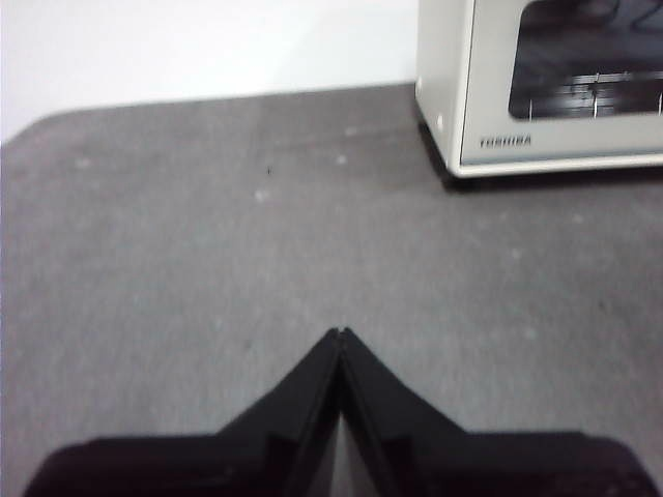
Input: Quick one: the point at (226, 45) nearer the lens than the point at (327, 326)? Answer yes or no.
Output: no
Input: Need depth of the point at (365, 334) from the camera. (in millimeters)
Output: roughly 282 millimeters
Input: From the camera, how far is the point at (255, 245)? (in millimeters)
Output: roughly 366 millimeters
